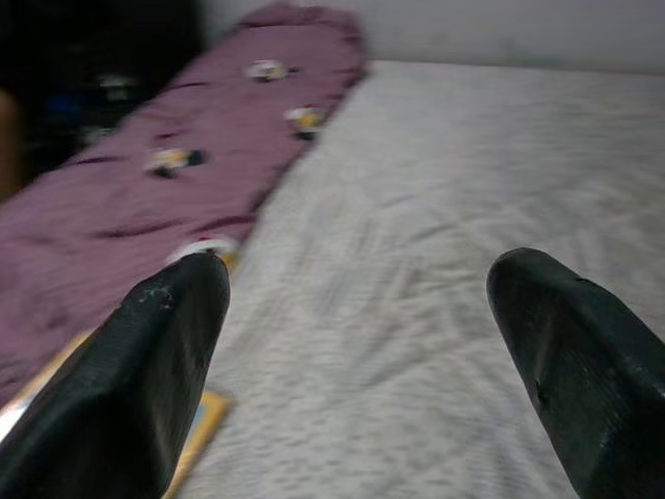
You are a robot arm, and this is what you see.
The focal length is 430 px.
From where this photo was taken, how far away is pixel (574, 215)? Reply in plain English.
Pixel (574, 215) has a depth from the camera of 65.0 cm.
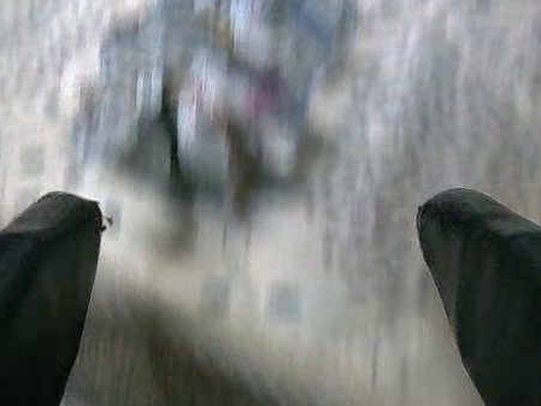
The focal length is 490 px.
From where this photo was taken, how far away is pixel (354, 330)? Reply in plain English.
Pixel (354, 330) has a depth from the camera of 11.9 cm.
